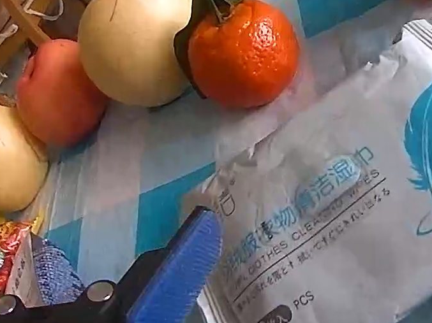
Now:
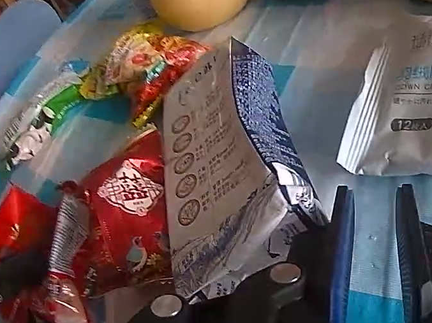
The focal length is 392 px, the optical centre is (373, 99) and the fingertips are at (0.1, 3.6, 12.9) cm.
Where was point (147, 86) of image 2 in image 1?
out of view
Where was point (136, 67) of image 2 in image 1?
out of view
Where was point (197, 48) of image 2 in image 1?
[21, 227]
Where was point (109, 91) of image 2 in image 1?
out of view
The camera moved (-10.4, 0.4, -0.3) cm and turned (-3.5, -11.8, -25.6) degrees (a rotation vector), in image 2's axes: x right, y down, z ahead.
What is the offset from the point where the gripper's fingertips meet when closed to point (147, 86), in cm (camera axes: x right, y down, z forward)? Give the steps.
Same point in image 1: out of view, so can't triangulate
Estimated depth ~ 19.9 cm
Right of the camera ~ -13.0 cm
Down from the camera ~ -0.7 cm
Offset = (right, down, depth) - fingertips = (-13.0, -0.7, 19.9) - (0.1, 3.6, 12.9) = (-13.1, -4.3, 7.0) cm
Between the fingers? no
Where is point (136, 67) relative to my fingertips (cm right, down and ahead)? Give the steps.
Same point in image 1: out of view, so can't triangulate
Estimated depth ~ 20.1 cm
Right of the camera ~ -14.0 cm
Down from the camera ~ -1.9 cm
Offset = (right, down, depth) - fingertips = (-14.0, -1.9, 20.1) - (0.1, 3.6, 12.9) = (-14.1, -5.5, 7.2) cm
Between the fingers? no
